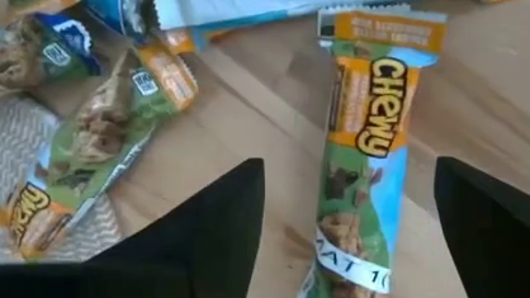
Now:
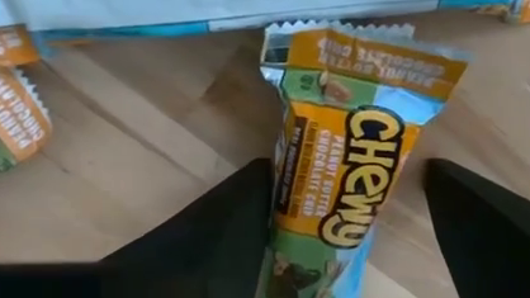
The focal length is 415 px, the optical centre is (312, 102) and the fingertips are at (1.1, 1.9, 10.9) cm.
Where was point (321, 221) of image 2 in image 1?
[356, 135]
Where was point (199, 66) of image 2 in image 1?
[284, 49]
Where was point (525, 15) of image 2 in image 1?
out of view
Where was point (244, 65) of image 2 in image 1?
[310, 43]
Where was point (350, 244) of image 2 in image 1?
[378, 154]
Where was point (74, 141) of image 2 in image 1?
[208, 105]
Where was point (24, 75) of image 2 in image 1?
[185, 62]
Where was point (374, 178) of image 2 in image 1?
[390, 104]
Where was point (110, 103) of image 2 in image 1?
[231, 78]
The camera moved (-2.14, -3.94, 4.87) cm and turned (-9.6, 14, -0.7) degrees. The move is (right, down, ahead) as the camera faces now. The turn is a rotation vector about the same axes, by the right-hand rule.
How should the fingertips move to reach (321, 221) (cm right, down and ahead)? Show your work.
Same point in image 1: (356, 135)
Lens distortion: small
Corrected for the turn = (356, 135) rotated by (9.6, -14, 0.7) degrees = (254, 65)
Shift in y = 65 - 221 = -156 px
Pixels from centre = 65 - 102 = -37 px
Depth = (focal length * move down - pixels from centre * move ahead) / shift = (415 * (-3.94) - (-37) * 4.87) / (-156) = (-1635.1 - (-180.19)) / (-156) = -1454.91 / (-156) = 9.3 cm
Right of the camera = (x - centre x) * depth / focal length = (321 - 312) * 9.3 / 415 = 0.2 cm
Down from the camera = (y - centre y) * depth / focal length = (221 - 102) * 9.3 / 415 = 2.7 cm
From the fingertips = (right, down, depth) - fingertips = (0.2, 2.7, 9.3) - (1.1, 1.9, 10.9) = (-0.9, 0.8, -1.6) cm
Would the fingertips close on that exact spot? yes
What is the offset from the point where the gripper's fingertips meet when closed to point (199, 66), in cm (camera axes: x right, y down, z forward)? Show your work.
Same point in image 1: (284, 49)
Lens distortion: small
Corrected for the turn = (284, 49) rotated by (9.6, -14, 0.7) degrees = (176, -30)
Shift in y = -30 - 66 = -96 px
Pixels from centre = -30 - 102 = -132 px
Depth = (focal length * move down - pixels from centre * move ahead) / shift = (415 * (-3.94) - (-132) * 4.87) / (-96) = (-1635.1 - (-642.84)) / (-96) = -992.26 / (-96) = 10.3 cm
Right of the camera = (x - centre x) * depth / focal length = (199 - 312) * 10.3 / 415 = -2.8 cm
Down from the camera = (y - centre y) * depth / focal length = (66 - 102) * 10.3 / 415 = -0.9 cm
From the fingertips = (right, down, depth) - fingertips = (-2.8, -0.9, 10.3) - (1.1, 1.9, 10.9) = (-3.9, -2.8, -0.6) cm
Would the fingertips close on that exact spot? no
